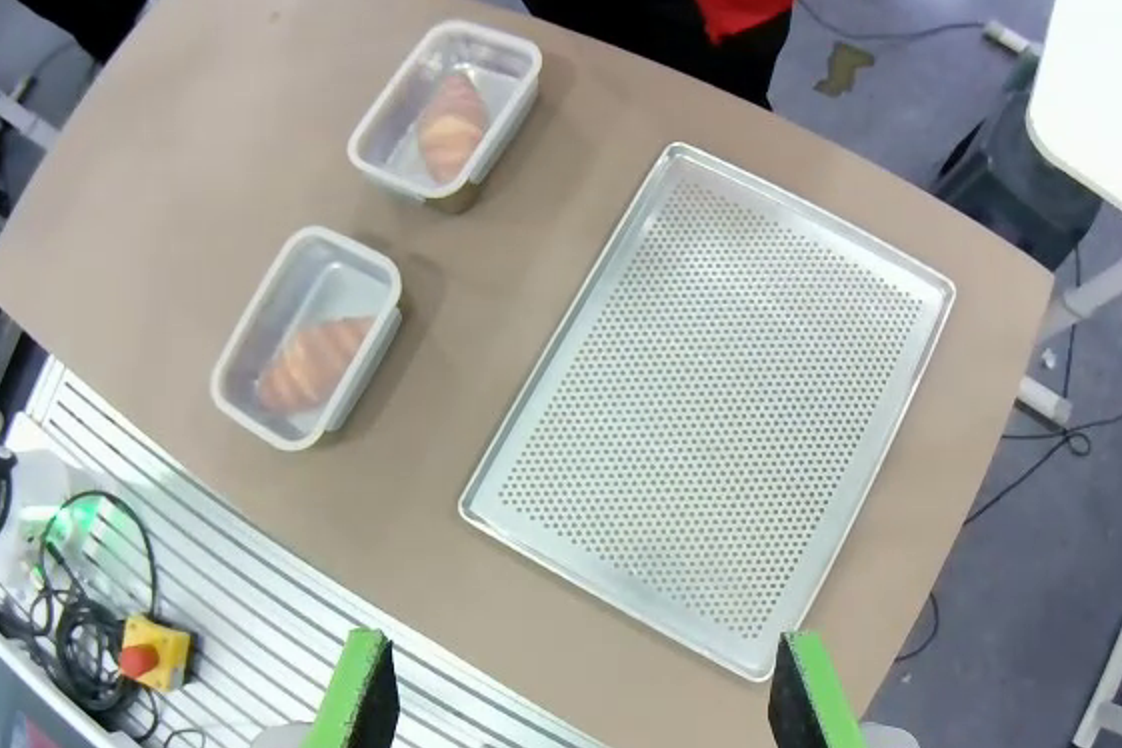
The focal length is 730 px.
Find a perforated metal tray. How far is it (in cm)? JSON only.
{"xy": [717, 399], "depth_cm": 62.7}
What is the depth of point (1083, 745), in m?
1.30
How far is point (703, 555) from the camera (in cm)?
60.8
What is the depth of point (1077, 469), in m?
1.43
